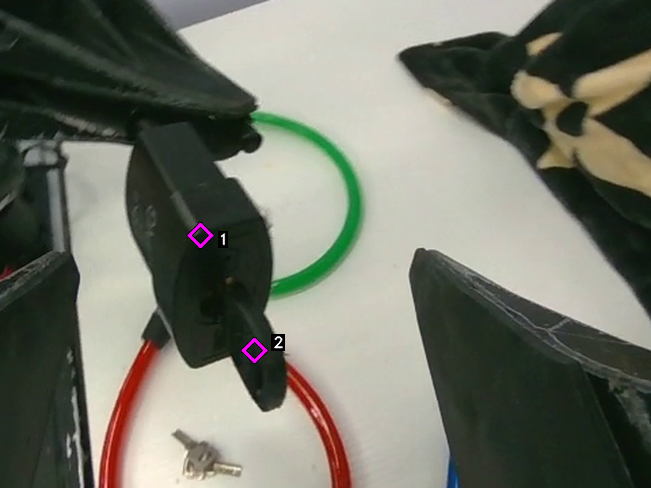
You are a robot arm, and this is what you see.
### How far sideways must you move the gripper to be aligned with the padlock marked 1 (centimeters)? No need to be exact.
1 centimetre left or so.

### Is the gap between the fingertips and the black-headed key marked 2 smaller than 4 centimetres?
Yes

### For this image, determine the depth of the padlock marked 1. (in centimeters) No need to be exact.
14 centimetres or so.

